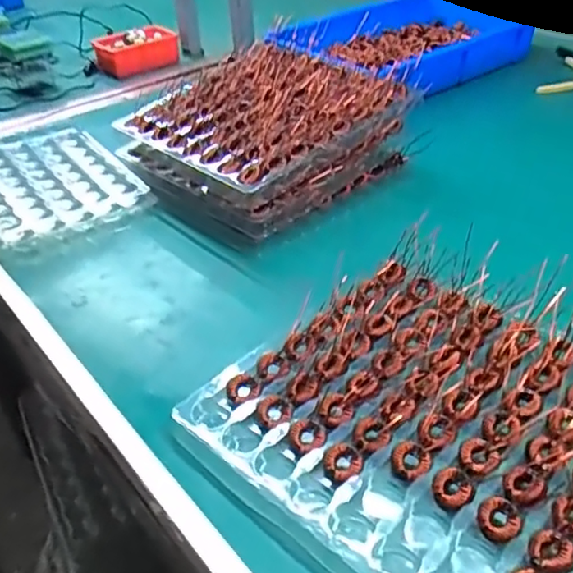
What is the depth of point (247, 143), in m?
0.725
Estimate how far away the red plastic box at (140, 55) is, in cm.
116.1
